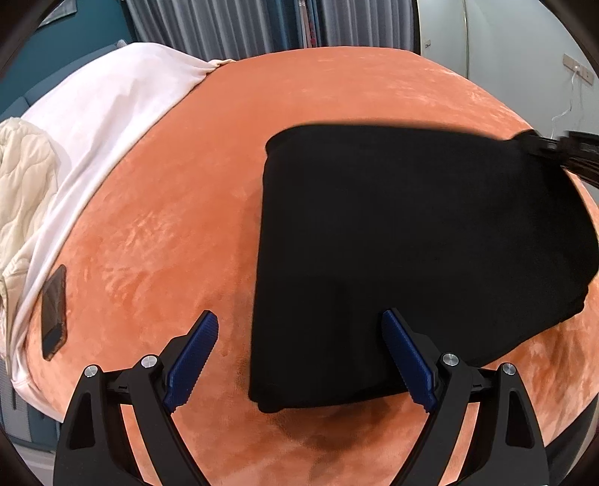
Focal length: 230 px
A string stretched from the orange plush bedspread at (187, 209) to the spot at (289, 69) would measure 0.673 m.
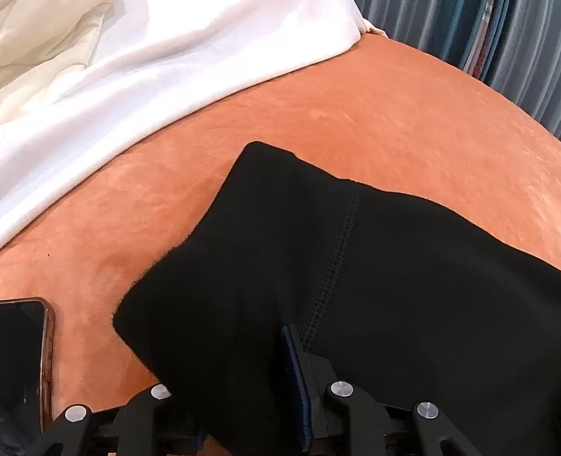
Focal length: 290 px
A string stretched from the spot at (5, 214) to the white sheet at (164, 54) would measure 0.230 m.
